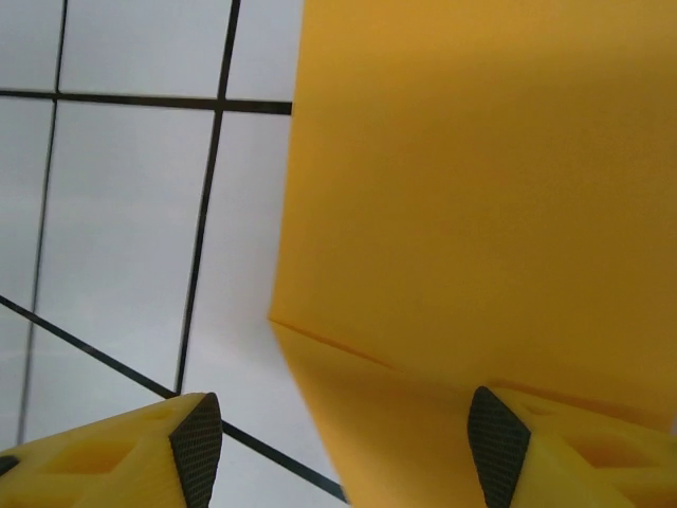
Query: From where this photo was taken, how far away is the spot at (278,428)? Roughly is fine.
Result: 5 in.
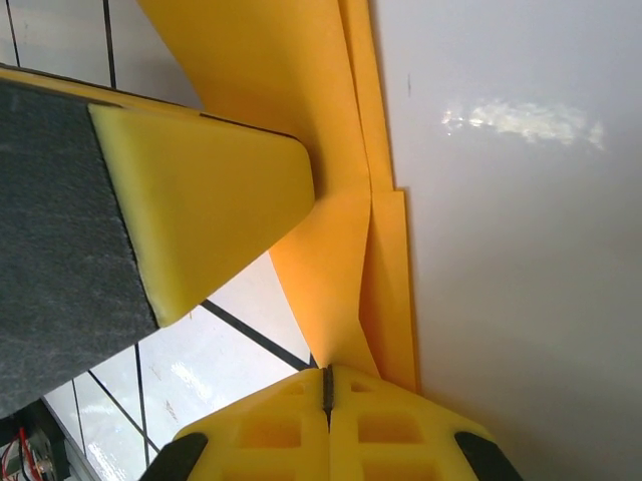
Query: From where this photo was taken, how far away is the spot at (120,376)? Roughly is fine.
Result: 8 in.
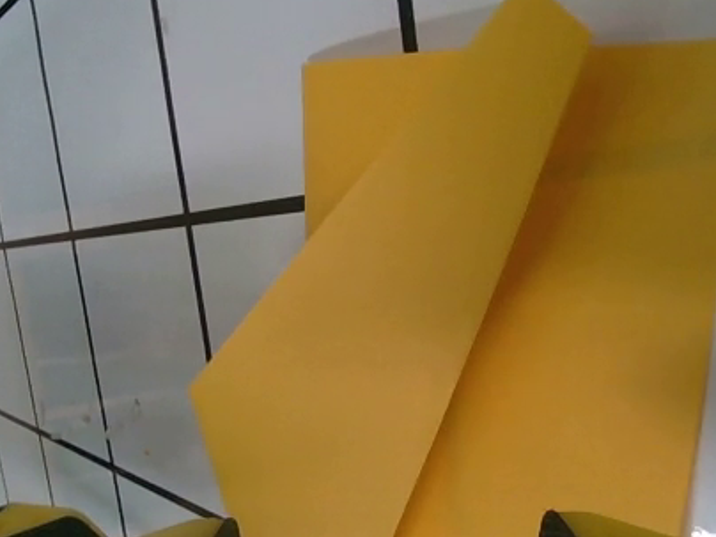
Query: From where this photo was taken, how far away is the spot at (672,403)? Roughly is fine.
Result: 4 in.
